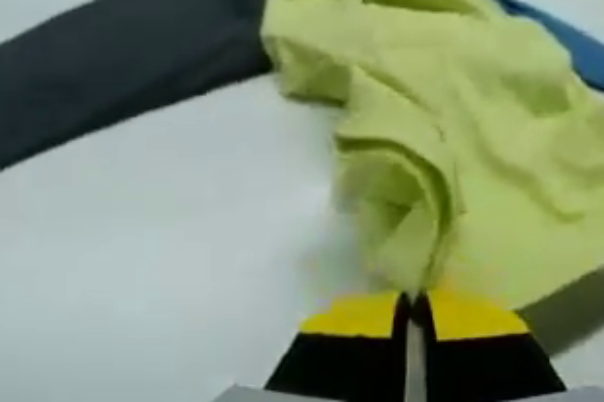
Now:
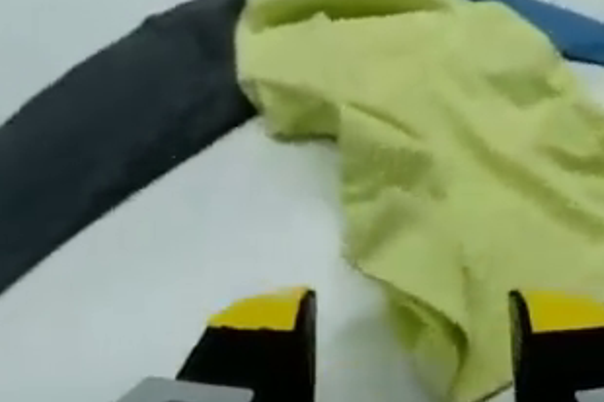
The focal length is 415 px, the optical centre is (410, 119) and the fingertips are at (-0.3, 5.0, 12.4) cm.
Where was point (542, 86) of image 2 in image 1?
[558, 102]
